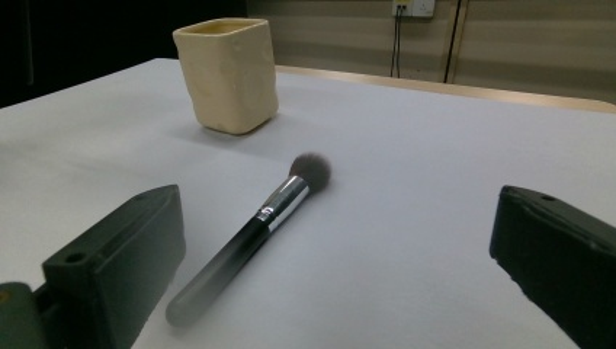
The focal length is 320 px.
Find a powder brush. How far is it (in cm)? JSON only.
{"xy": [250, 233], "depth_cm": 21.0}
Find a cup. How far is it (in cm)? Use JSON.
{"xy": [225, 71], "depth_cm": 30.9}
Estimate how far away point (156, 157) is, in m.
0.330
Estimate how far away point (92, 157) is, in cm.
33.9
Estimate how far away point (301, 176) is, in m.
0.254
